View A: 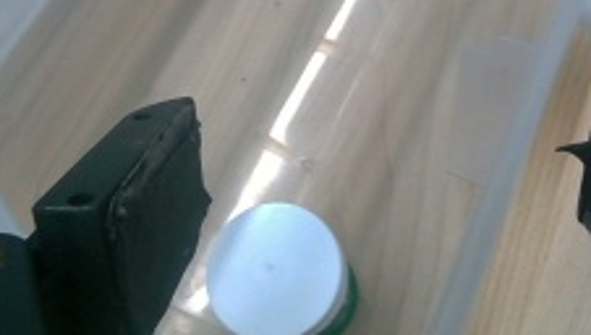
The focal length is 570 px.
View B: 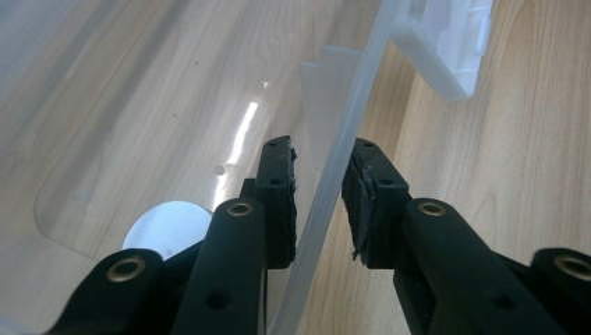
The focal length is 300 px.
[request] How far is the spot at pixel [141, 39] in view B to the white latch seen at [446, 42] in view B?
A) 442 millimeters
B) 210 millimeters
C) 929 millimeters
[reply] B
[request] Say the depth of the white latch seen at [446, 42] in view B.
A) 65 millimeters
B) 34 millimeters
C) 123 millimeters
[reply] C
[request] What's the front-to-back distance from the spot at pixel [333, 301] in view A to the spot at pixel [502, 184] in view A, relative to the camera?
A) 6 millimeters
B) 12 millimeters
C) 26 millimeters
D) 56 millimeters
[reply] D
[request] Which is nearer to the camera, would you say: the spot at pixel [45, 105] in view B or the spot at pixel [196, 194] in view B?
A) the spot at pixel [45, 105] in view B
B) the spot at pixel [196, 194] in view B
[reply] B
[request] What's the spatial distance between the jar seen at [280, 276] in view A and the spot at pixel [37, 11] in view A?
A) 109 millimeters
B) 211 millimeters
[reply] B
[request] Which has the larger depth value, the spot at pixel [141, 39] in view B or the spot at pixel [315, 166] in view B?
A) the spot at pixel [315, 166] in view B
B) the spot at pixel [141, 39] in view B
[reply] B
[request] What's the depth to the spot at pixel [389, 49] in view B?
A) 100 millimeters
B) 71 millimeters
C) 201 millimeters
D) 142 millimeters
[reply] C
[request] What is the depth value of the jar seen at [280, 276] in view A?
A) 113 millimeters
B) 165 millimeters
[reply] B
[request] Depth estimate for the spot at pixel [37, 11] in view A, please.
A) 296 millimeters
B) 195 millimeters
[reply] A
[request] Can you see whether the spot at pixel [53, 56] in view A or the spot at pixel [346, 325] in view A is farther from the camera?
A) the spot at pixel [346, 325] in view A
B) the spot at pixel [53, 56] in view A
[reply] B
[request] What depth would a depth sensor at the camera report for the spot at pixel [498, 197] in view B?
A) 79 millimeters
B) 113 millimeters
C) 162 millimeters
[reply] C
